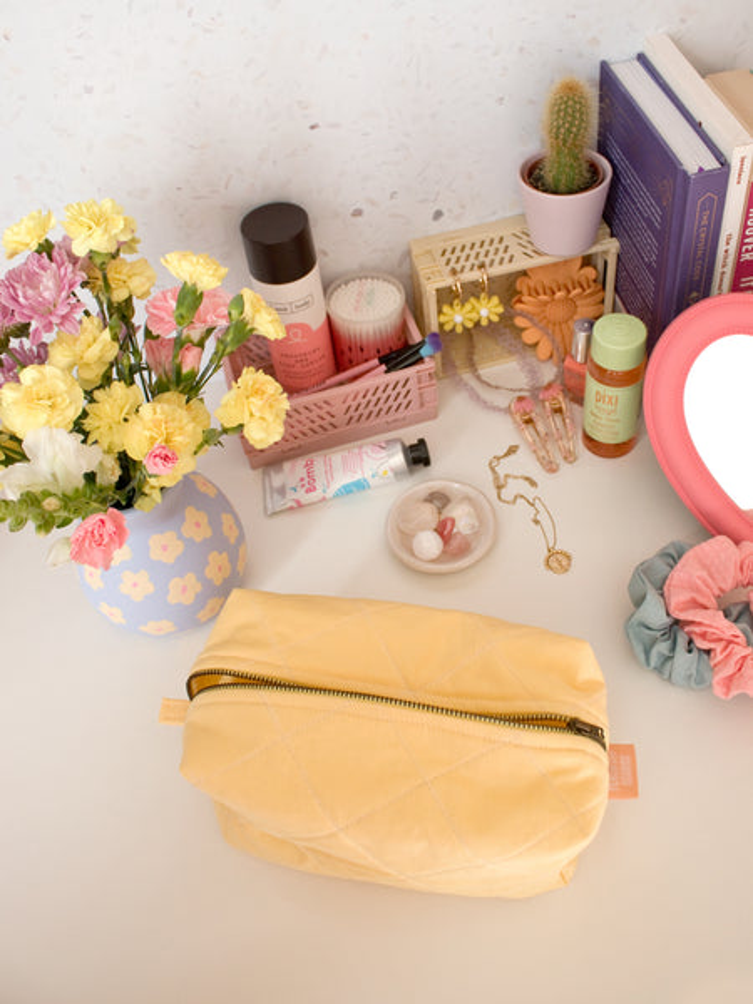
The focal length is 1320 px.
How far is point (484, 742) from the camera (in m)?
0.687
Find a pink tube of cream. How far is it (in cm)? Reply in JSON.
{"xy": [338, 472], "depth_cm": 88.8}
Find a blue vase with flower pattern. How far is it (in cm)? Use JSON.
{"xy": [171, 563], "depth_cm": 78.2}
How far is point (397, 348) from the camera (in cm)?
91.5
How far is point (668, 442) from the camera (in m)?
0.832
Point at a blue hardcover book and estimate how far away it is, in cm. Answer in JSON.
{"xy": [658, 194], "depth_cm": 83.1}
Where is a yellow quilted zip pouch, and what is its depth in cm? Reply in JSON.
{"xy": [399, 743], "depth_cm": 69.1}
